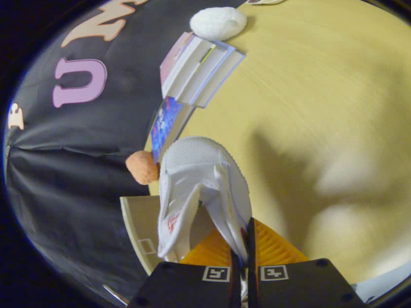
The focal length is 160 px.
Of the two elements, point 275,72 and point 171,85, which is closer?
point 275,72

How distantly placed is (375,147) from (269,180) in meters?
0.15

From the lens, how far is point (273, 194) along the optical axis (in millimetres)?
210

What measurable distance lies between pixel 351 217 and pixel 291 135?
146mm

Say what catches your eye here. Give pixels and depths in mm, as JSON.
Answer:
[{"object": "pale wooden table", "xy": [344, 126], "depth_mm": 130}]

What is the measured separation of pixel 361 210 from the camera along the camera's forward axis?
10.4 cm

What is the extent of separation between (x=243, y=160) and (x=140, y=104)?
2.233ft

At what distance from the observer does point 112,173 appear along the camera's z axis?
0.84 meters

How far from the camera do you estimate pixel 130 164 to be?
24.13 inches

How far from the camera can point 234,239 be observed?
0.09 metres

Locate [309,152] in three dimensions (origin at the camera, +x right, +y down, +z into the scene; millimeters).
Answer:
(126, -4, 169)

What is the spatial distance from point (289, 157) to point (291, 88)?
11.5 cm

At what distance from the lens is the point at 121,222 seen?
696mm

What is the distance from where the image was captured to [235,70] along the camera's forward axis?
29.1 cm

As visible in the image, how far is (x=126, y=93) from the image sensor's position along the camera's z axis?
647mm

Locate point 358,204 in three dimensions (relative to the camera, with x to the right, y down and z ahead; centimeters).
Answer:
(16.3, 6.5, 10.9)

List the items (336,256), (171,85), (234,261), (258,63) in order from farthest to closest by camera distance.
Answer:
(171,85) > (258,63) > (336,256) > (234,261)

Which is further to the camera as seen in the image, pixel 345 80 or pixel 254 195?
pixel 254 195
